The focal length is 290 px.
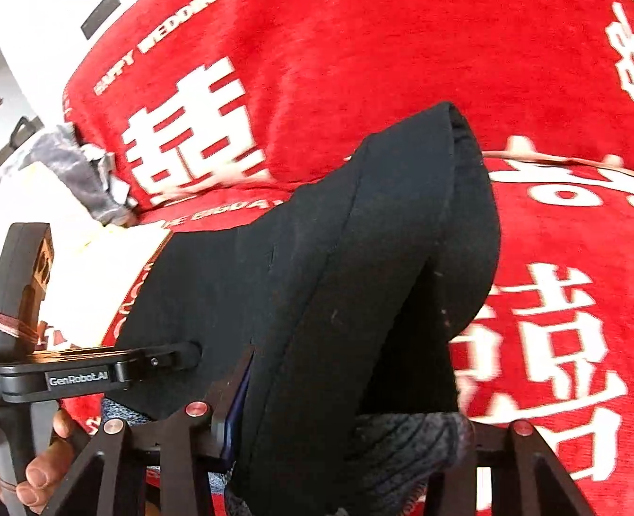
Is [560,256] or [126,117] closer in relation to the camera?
[560,256]

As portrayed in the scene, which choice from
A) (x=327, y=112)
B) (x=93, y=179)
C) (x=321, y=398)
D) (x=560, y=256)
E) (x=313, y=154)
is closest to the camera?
(x=321, y=398)

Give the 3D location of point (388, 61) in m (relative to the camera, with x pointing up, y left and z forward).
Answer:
(0.271, -0.097, 0.325)

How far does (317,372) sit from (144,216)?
2.593ft

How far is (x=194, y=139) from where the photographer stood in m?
0.513

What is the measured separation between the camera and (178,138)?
0.520 m

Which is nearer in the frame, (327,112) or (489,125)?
(489,125)

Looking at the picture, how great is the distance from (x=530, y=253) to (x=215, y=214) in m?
0.501

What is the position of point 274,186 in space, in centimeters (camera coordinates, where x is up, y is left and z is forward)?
(14.1, 8.2, 55.9)

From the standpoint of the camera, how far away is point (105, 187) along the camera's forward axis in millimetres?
602

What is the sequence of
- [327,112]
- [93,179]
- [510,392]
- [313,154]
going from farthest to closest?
[93,179]
[313,154]
[327,112]
[510,392]

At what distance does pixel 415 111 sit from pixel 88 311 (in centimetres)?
64.0

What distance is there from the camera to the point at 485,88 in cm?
29.4

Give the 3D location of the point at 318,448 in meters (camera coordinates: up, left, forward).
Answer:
(-0.050, 0.000, 0.065)

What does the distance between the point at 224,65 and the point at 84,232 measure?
488 millimetres

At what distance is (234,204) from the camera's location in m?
0.530

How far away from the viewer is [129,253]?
0.503 m

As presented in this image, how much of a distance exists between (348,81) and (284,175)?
0.721 ft

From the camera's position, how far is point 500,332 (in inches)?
7.55

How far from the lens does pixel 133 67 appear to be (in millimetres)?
444

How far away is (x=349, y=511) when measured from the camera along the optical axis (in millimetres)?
63
